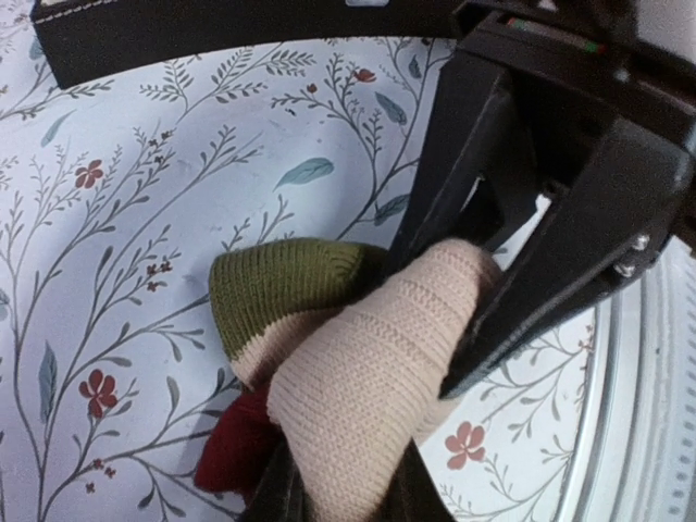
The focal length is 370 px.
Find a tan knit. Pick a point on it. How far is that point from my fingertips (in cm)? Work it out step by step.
Where the fingertips would meet: pixel (345, 443), depth ≈ 9.4 cm
Tan knit: pixel (353, 392), depth ≈ 7.1 cm
Ahead = object depth - fingertip depth = 7.1 - 9.4 = -2.3 cm
Right of the fingertips ≈ 0.2 cm
Down from the fingertips ≈ -2.5 cm
Straight-line distance = √(ahead² + right² + down²) = √((-2.3)² + 0.2² + (-2.5)²) = 3.4 cm
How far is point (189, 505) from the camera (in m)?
0.094
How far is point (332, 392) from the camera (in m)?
0.071
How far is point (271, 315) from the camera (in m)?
0.102
